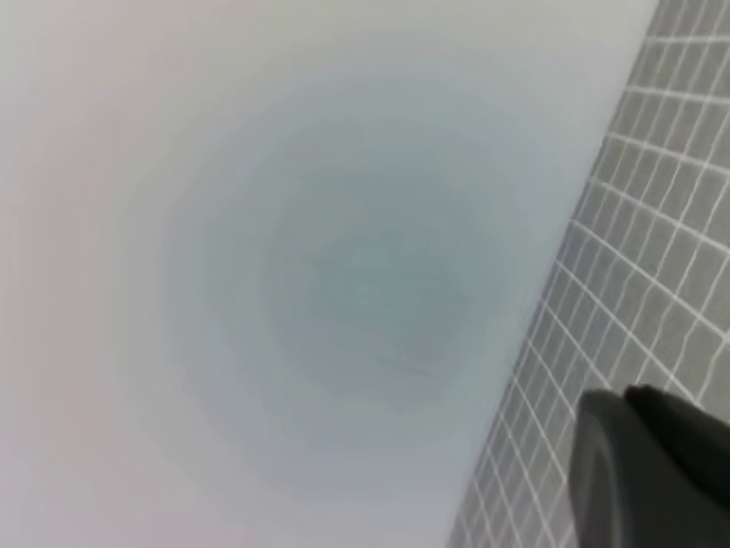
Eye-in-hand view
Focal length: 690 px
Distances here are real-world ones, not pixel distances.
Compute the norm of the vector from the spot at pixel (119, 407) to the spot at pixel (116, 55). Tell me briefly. Best guess: 316 millimeters.
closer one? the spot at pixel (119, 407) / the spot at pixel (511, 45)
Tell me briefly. The spot at pixel (511, 45) is the nearer one.
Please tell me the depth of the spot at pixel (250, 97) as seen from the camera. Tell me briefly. Looks like 565 millimeters.
